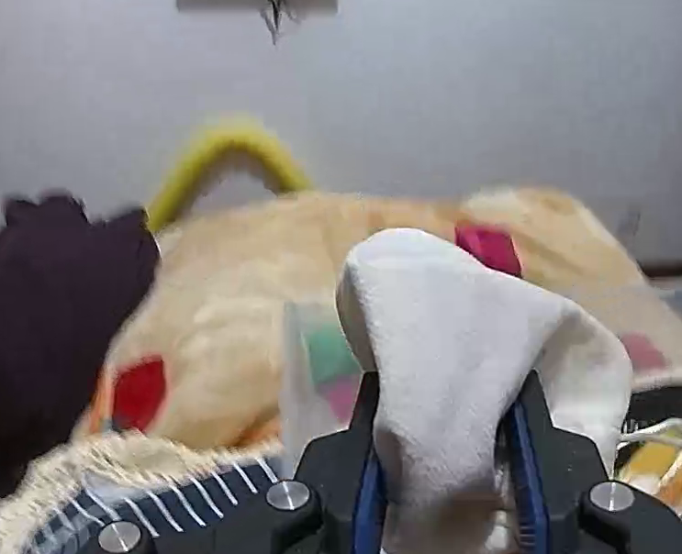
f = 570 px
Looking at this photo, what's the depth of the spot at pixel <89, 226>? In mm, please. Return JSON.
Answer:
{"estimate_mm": 778}
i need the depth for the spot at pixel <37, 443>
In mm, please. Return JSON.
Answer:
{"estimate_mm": 549}
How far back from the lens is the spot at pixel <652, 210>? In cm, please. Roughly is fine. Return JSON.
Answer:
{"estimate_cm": 173}
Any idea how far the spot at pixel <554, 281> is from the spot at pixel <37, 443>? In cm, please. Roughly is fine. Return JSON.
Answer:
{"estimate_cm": 68}
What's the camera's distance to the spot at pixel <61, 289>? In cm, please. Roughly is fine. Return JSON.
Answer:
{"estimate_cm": 63}
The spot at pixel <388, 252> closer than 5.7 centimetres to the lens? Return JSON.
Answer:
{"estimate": false}
